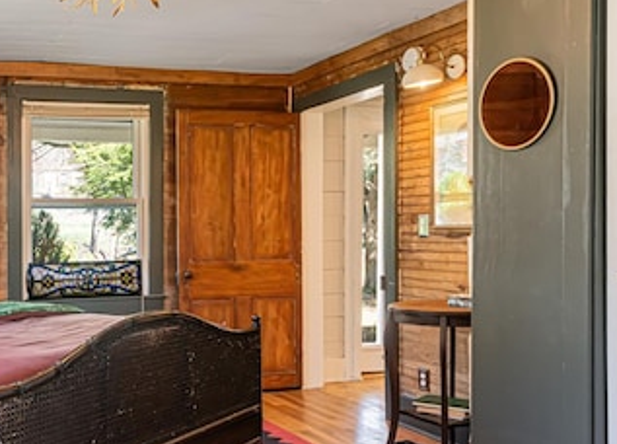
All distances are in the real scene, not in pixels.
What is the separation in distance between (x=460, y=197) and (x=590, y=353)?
6.65 feet

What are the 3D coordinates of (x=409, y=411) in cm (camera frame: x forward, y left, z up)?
(466, -57, -109)

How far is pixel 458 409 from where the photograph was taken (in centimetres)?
410

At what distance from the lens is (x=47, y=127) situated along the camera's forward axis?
556 cm

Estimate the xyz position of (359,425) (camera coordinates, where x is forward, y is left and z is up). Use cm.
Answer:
(500, -31, -126)

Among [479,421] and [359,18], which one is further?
[359,18]

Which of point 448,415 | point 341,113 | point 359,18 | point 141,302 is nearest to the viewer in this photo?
point 448,415

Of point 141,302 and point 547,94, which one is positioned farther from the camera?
point 141,302

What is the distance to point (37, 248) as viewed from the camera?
5502mm

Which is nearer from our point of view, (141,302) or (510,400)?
(510,400)

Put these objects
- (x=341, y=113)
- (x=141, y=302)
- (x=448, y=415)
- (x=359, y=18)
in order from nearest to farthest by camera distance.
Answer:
(x=448, y=415) → (x=359, y=18) → (x=141, y=302) → (x=341, y=113)

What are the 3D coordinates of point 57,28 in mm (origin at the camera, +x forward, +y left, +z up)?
(4542, 1441, 1114)

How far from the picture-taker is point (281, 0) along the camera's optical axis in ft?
14.1

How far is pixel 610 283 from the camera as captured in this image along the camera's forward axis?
2.73 metres

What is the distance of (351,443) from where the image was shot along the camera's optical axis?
15.0 ft

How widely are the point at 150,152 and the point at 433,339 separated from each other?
242cm

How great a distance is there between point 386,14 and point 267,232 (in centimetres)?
195

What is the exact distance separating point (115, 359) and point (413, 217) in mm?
2744

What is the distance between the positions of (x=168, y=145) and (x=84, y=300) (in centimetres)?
130

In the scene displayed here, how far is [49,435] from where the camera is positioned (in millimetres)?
2352

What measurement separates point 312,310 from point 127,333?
3.48 meters

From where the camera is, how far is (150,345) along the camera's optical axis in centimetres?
290

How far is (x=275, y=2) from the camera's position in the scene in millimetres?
4317
